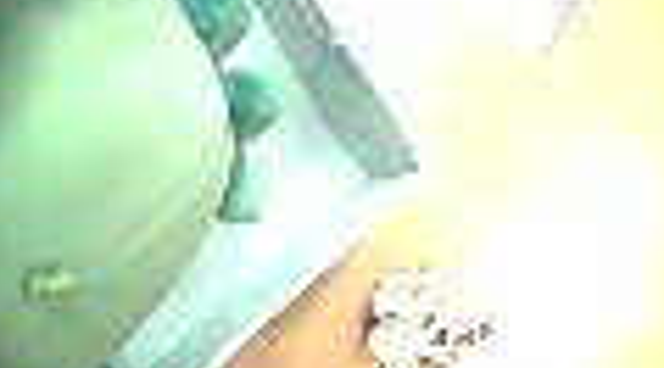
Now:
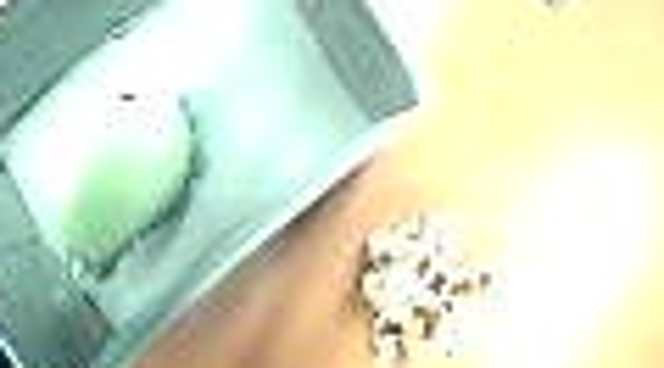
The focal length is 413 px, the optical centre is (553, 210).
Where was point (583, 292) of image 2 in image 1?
[580, 330]
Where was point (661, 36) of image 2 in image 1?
[645, 75]
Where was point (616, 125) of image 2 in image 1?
[606, 166]
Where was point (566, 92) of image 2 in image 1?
[556, 137]
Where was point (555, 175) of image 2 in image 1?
[548, 219]
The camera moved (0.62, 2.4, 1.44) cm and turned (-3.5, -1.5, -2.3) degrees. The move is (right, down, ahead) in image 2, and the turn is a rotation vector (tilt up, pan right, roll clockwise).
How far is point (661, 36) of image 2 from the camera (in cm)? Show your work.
Same point in image 1: (645, 75)
Lens distortion: too large to triangulate
Depth by eye ~ 64.4 cm
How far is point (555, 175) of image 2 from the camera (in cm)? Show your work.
Same point in image 1: (548, 219)
Lens distortion: small
Without the rotation = (548, 219) rotated by (3.5, 1.5, 2.3) degrees = (559, 194)
Disparity in y = 194 - 175 = 19 px
Pixels from centre = 194 - 210 = -16 px
Depth = (focal length * move down - pixels from centre * move ahead) / disparity = (413 * 2.4 - (-16) * 1.44) / 19 = (991.2 - (-23.04)) / 19 = 1014.24 / 19 = 53.4 cm
